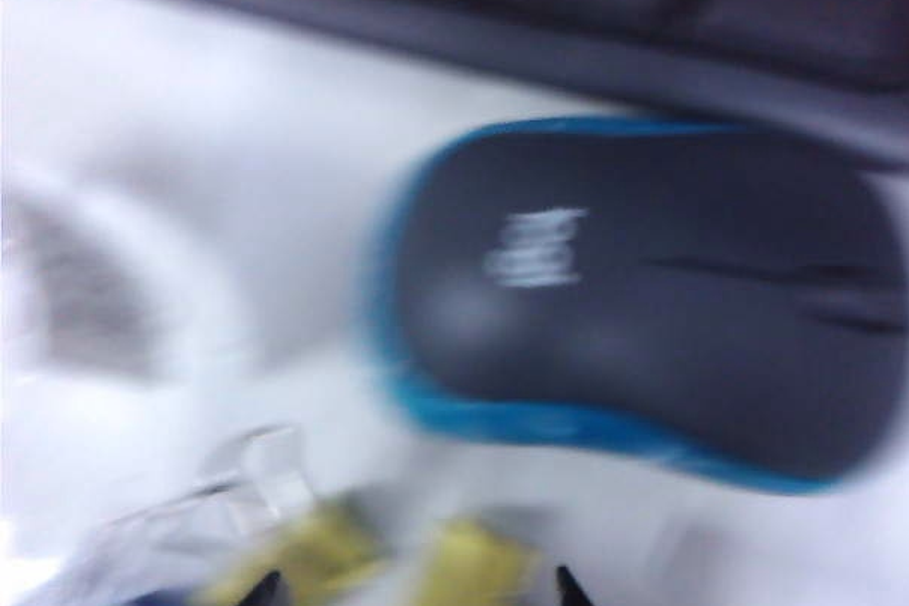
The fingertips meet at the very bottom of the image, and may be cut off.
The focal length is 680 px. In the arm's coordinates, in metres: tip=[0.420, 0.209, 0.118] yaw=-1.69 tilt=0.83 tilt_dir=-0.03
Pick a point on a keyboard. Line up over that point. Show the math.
Keyboard: at (831, 47)
Where the gripper would land: (454, 563)
Offset right in the image ≈ 0.064 m
Offset up in the image ≈ 0.086 m
Image right, in the arm's axes = (cos(yaw), sin(yaw)) = (cos(-1.69), sin(-1.69)) = (-0.119, -0.993)
Image up, in the arm's axes = (-sin(yaw), cos(yaw)) = (0.993, -0.119)
Move = offset right * image right + offset up * image up = 0.064 * (-0.119, -0.993) + 0.086 * (0.993, -0.119) = (0.078, -0.074) m
New position = tip + move = (0.420, 0.209) + (0.078, -0.074) = (0.498, 0.135) m
Distance to move = sqrt(0.078^2 + (-0.074)^2) = 0.108 m
Lined up to begin with (within 0.02 m)? 0.108 >= 0.02, so no
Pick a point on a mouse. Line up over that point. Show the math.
Mouse: at (677, 295)
Where the gripper would land: (454, 563)
Offset right in the image ≈ 0.036 m
Offset up in the image ≈ 0.039 m
Image right, in the arm's axes = (cos(yaw), sin(yaw)) = (cos(-1.69), sin(-1.69)) = (-0.119, -0.993)
Image up, in the arm's axes = (-sin(yaw), cos(yaw)) = (0.993, -0.119)
Move = offset right * image right + offset up * image up = 0.036 * (-0.119, -0.993) + 0.039 * (0.993, -0.119) = (0.034, -0.040) m
New position = tip + move = (0.420, 0.209) + (0.034, -0.040) = (0.454, 0.169) m
Distance to move = sqrt(0.034^2 + (-0.040)^2) = 0.052 m
Lined up to begin with (within 0.02 m)? 0.052 >= 0.02, so no
